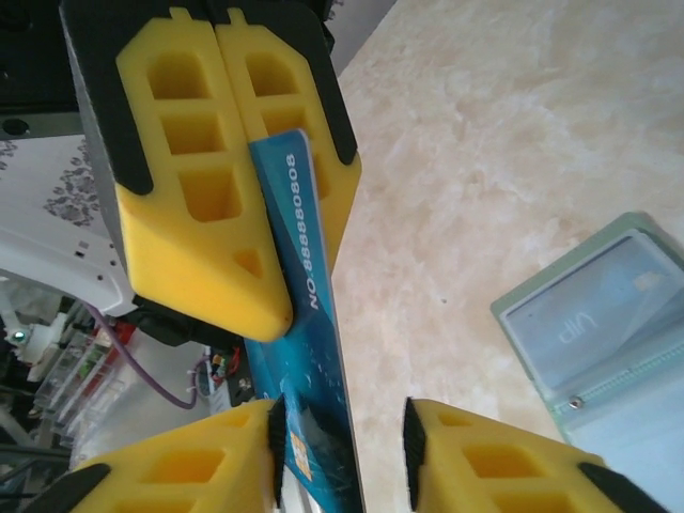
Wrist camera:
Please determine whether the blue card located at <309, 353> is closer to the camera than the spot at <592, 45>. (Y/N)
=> Y
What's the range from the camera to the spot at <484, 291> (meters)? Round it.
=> 0.31
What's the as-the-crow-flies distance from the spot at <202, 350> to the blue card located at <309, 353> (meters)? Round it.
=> 0.56
